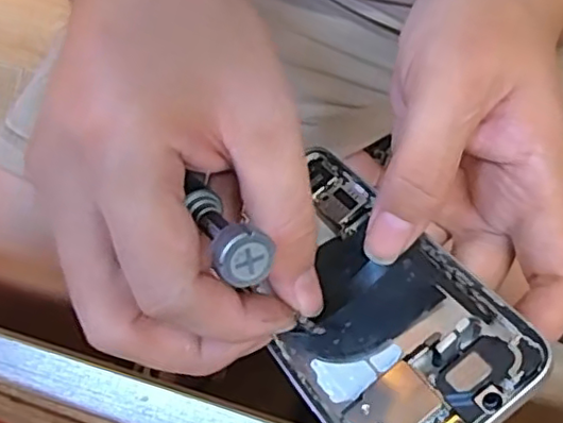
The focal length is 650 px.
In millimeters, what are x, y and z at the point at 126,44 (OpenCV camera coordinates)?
(-43, -46, 196)

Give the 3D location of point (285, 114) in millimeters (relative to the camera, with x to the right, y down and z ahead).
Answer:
(2, -30, 212)

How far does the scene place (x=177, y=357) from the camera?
218 mm

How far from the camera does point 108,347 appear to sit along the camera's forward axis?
0.691ft

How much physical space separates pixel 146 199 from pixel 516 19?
142mm

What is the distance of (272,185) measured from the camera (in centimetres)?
21.4

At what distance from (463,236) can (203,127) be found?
107 millimetres

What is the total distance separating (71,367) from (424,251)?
0.472ft

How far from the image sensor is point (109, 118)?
0.188 m

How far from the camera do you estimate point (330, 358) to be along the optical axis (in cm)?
23.0

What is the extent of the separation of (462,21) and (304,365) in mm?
132

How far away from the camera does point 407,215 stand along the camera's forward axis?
0.227 m

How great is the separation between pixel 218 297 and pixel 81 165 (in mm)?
54

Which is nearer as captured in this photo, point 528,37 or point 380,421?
point 380,421

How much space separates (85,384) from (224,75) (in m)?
0.134

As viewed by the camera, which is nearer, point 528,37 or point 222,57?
point 222,57

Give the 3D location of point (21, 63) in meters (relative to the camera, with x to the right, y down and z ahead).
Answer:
(-0.433, -0.243, 1.180)

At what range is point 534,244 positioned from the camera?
0.218 meters

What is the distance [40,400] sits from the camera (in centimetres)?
25.7

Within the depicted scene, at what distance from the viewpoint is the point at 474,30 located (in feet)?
0.739
